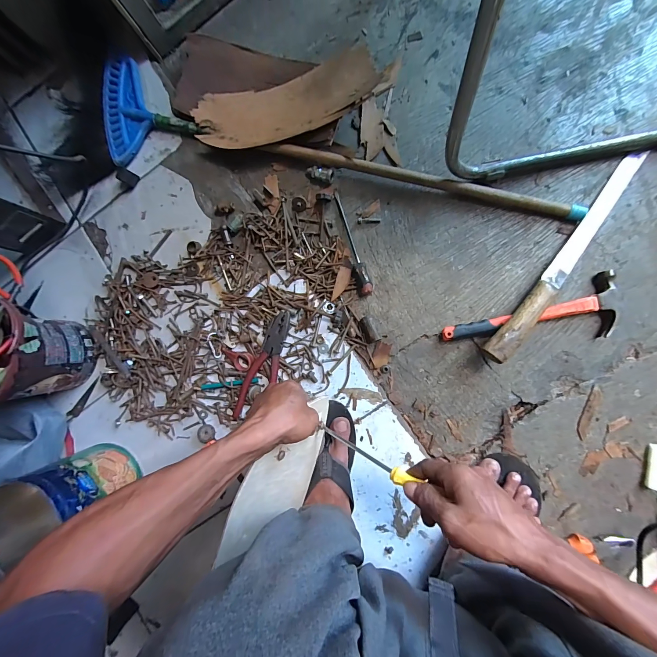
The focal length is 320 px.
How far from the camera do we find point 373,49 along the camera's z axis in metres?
0.547

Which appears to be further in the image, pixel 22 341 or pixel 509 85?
pixel 509 85

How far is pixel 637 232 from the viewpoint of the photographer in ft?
1.601

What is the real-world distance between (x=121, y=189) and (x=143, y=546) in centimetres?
60.7

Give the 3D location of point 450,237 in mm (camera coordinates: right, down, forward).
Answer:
(206, -153, 533)

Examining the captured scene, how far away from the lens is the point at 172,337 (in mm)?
575

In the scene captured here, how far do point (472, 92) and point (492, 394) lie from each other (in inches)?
16.75

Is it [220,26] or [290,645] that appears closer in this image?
[290,645]

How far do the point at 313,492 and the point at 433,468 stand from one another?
0.219m

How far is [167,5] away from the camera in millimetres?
592

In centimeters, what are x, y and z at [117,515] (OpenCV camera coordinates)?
(-17.2, 15.2, 25.7)

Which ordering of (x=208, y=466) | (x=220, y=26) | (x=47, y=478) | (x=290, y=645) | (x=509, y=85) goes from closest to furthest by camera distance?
1. (x=290, y=645)
2. (x=208, y=466)
3. (x=47, y=478)
4. (x=509, y=85)
5. (x=220, y=26)

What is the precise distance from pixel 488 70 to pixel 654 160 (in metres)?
0.295

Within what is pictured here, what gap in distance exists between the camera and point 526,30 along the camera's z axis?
1.704 feet

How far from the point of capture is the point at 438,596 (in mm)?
282

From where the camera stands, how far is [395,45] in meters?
0.541

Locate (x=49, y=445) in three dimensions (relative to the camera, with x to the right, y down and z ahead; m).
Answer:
(-0.485, 0.204, 0.549)

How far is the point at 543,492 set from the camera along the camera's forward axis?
501 mm

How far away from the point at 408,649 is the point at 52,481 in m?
0.502

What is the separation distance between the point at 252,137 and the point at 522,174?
45.7 cm

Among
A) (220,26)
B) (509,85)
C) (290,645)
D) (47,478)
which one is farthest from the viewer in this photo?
(220,26)

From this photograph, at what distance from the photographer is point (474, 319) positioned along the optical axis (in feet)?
1.718

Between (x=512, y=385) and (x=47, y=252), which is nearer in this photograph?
(x=512, y=385)
